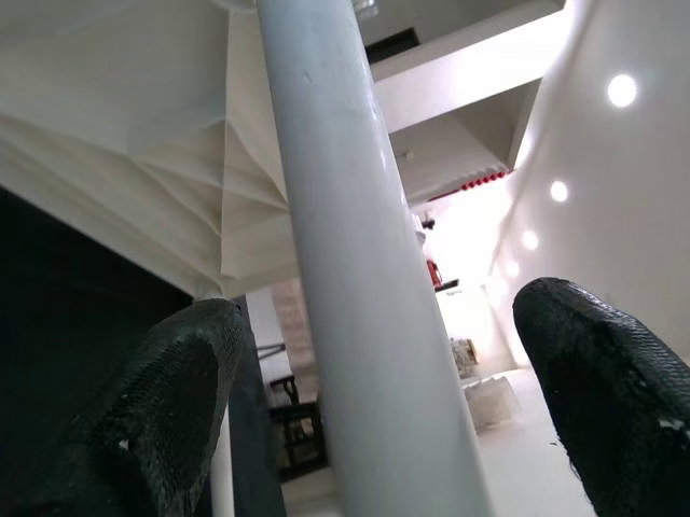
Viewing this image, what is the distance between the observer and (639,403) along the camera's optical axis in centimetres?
6.2

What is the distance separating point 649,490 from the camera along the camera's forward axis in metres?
0.062

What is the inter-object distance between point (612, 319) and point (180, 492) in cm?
7.6

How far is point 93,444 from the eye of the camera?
0.059m

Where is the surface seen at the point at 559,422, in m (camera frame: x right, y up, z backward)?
(0.043, -0.034, -0.088)

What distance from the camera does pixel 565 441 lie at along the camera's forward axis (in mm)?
86

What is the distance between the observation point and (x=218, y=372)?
0.087 m

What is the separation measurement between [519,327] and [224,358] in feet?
0.215

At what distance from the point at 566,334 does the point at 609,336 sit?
1.0 cm

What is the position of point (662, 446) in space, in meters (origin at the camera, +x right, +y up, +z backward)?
(0.040, -0.024, -0.055)

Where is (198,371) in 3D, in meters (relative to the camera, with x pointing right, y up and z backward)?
(-0.026, -0.021, -0.077)

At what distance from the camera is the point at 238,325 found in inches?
3.99

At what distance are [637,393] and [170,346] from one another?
7.2 centimetres

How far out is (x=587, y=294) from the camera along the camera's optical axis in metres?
0.085

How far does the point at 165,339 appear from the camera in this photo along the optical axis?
0.074 m

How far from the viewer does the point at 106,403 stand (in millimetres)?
63

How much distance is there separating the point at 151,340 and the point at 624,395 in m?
0.076
